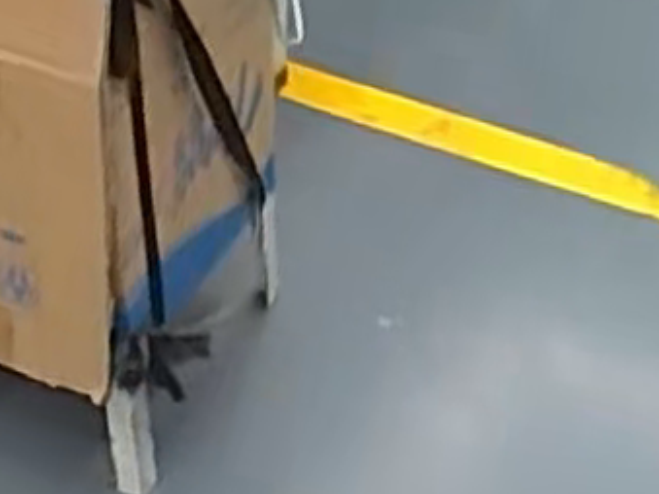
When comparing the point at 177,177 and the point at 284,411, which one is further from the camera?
the point at 284,411

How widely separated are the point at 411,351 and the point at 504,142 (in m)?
0.41

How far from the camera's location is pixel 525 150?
1.76 metres

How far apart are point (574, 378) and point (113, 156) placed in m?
0.85

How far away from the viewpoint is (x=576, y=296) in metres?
1.73

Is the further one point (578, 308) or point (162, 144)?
point (578, 308)

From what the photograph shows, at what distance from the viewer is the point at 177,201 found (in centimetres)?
119.2

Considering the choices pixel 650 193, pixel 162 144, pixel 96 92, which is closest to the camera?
pixel 96 92

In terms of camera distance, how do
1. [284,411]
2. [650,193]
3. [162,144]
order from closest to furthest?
1. [162,144]
2. [284,411]
3. [650,193]

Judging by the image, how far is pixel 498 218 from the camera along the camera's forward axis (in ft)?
5.80

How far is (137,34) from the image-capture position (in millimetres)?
1052

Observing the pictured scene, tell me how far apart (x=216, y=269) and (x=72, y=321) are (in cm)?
24.8

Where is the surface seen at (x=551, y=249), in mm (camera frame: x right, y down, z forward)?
(274, 3, 1747)

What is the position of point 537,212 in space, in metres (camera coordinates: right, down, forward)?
(0.258, -0.042, 1.749)

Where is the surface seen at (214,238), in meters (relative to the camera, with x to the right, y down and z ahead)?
(-0.109, -0.008, 1.343)

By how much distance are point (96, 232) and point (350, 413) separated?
0.41 meters

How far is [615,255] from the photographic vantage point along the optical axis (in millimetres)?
1725

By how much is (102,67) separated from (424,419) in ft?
1.83

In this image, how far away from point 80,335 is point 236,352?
351mm

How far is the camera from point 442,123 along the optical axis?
1791 mm

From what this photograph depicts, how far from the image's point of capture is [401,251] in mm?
1835

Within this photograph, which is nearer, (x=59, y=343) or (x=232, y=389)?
(x=59, y=343)

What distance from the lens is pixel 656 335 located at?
171.8 centimetres
